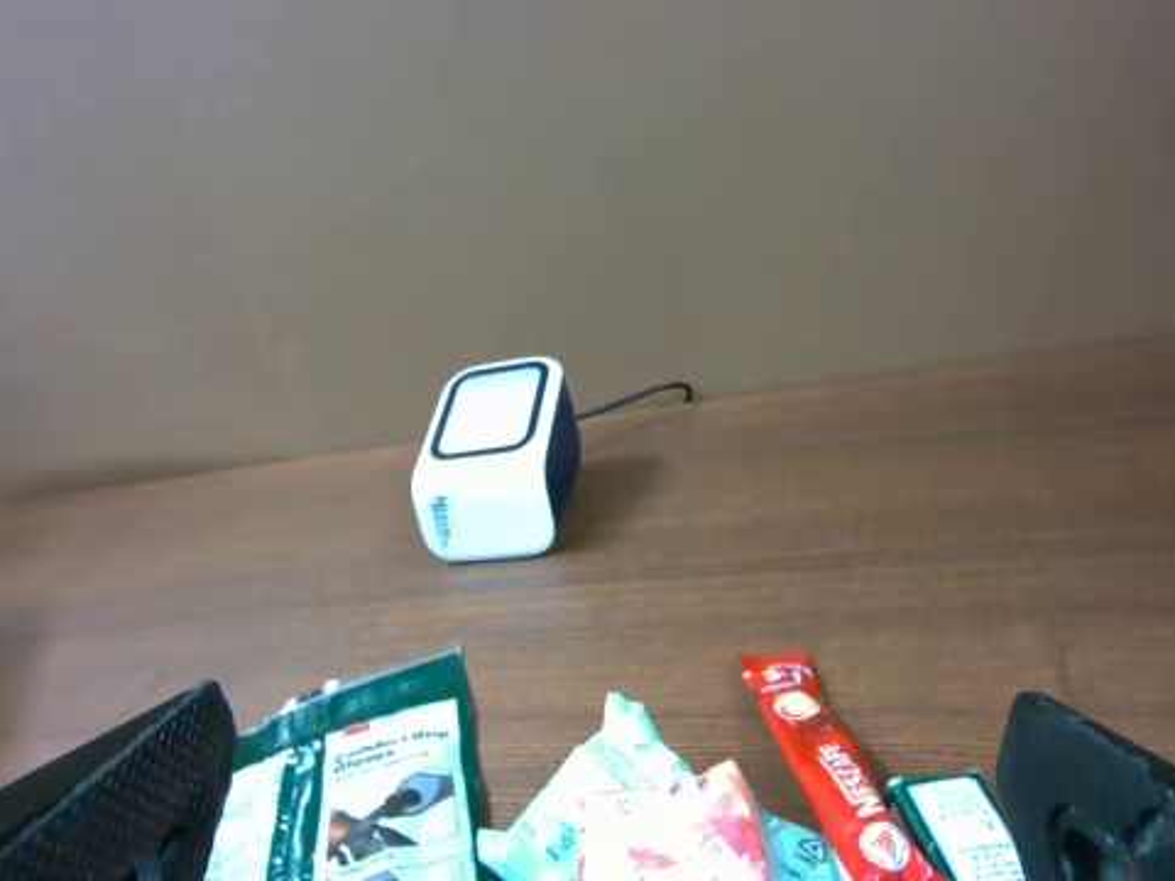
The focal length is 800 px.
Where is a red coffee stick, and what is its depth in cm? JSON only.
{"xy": [789, 708], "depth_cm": 30.3}
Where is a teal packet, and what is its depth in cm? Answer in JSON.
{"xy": [356, 796], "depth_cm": 32.3}
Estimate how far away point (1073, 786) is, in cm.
8.0
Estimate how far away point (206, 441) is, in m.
0.755
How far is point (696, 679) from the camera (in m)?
0.361
